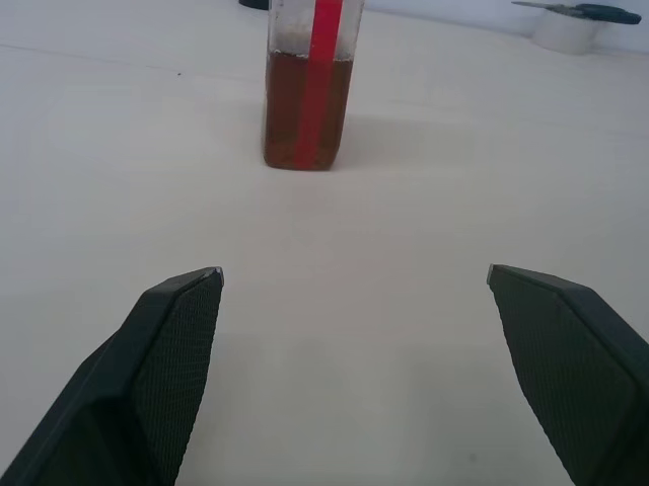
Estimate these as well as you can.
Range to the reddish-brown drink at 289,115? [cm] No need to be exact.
roughly 21 centimeters
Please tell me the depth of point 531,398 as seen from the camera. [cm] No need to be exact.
roughly 8 centimeters
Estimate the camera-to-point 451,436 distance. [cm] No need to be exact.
roughly 11 centimeters
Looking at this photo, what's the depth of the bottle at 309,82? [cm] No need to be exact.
roughly 20 centimeters
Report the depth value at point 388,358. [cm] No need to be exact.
roughly 13 centimeters
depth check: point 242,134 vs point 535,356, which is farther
point 242,134
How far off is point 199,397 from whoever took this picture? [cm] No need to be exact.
roughly 8 centimeters
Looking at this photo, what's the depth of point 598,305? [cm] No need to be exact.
roughly 7 centimeters
